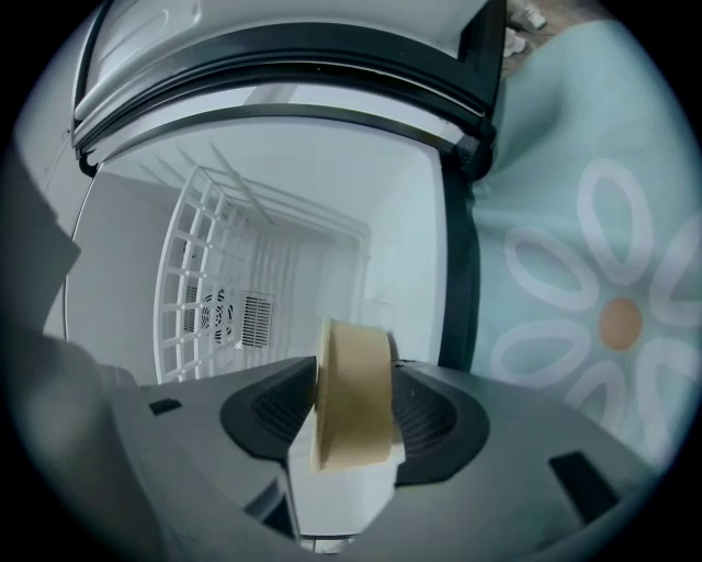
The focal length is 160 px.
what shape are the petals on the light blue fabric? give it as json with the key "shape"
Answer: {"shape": "oval"}
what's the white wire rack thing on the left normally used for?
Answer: holding or separating items
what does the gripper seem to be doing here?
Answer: it seems to be moving a pale yellow object into or out of a white bin with a wire divider.
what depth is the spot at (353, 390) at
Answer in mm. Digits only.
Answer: 88
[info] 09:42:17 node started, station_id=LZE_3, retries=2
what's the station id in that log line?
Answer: the station id is LZE_3.
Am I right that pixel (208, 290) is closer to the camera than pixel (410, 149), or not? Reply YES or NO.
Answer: NO
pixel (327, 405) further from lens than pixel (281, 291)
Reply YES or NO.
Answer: NO
